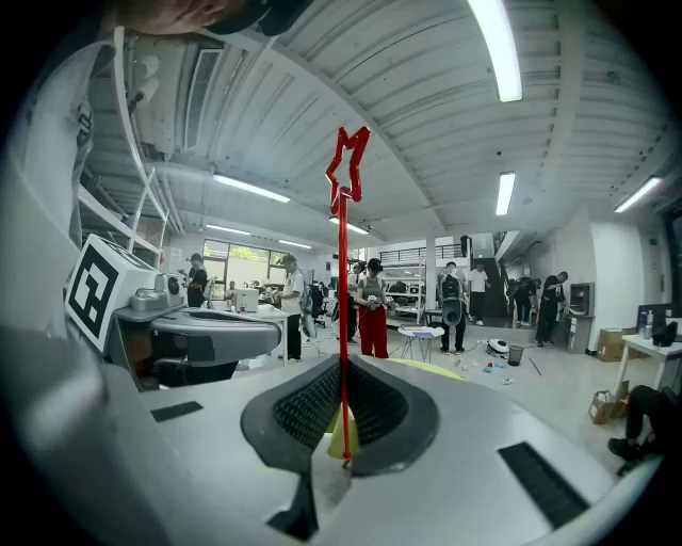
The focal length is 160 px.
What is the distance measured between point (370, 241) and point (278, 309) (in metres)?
4.17

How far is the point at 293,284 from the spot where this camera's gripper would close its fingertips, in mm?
2319

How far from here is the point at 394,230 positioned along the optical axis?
491.9 centimetres

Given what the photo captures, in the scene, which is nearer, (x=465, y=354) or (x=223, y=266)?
(x=465, y=354)

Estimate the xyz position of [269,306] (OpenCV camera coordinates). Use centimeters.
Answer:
(-115.2, 49.7, 235.8)

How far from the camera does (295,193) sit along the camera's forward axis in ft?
10.17

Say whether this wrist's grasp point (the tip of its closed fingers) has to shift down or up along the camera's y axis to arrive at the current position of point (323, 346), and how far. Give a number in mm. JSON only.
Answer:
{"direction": "down", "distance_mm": 1452}

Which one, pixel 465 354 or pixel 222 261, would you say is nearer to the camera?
pixel 465 354

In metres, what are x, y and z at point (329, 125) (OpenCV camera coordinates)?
(-0.163, -1.807, 1.542)

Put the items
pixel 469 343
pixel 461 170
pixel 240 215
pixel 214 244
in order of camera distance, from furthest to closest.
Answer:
pixel 214 244 > pixel 240 215 > pixel 469 343 > pixel 461 170

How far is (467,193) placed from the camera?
2538 mm

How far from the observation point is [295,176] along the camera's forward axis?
2.56 metres

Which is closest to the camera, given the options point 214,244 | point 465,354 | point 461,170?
point 461,170

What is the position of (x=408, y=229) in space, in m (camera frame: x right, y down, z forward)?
(2.027, -1.390, 4.718)

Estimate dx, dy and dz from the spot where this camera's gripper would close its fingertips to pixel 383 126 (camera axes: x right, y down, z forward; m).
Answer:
(0.486, -1.837, 1.406)

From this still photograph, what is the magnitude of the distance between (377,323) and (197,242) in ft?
21.92

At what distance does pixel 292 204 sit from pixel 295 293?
230.0cm

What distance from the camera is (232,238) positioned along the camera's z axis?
17.959 feet

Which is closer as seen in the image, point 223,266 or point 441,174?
point 441,174

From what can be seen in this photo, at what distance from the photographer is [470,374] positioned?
1792mm

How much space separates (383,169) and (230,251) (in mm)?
5939

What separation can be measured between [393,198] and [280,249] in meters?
4.83

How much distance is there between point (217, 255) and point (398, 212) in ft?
20.97

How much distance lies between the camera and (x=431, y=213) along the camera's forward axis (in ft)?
11.34

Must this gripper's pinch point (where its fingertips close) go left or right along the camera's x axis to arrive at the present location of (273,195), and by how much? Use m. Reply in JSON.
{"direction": "left", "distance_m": 1.204}

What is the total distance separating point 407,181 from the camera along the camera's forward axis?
254.6 centimetres

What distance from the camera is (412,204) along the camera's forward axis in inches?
128.83
